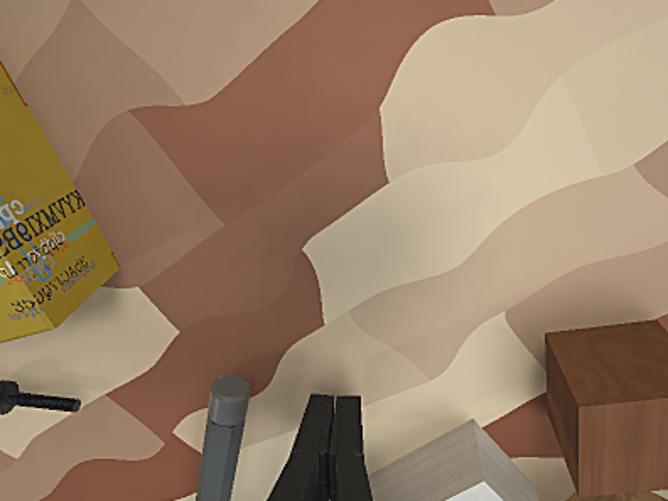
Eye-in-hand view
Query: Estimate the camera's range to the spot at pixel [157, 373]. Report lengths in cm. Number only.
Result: 15.4
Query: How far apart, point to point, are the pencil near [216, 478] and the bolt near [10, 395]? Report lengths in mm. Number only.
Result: 64
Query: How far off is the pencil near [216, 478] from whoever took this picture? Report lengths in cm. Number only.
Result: 15.5
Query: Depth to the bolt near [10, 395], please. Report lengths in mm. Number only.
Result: 156
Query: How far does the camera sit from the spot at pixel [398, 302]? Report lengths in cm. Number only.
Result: 13.5
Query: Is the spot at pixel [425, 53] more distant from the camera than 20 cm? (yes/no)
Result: No
